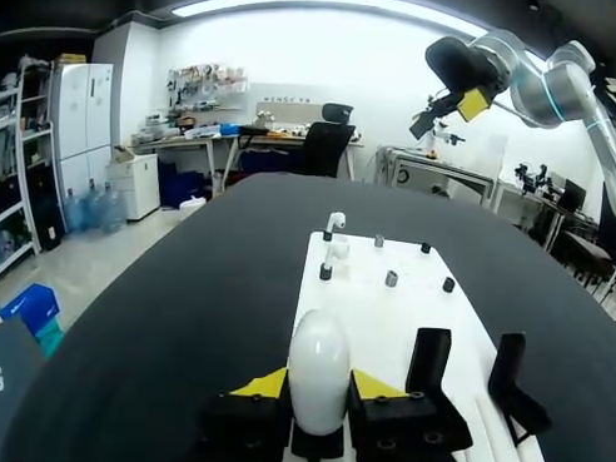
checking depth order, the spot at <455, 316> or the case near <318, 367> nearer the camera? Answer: Looks like the case near <318, 367>.
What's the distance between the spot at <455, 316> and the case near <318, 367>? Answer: About 0.17 meters apart.
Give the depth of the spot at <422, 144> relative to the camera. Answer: 2.74 meters or so.
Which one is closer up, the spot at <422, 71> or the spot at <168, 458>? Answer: The spot at <168, 458> is closer.
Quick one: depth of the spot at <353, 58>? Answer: Close to 2.57 meters.
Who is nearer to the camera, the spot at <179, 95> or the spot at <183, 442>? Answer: The spot at <183, 442> is closest.
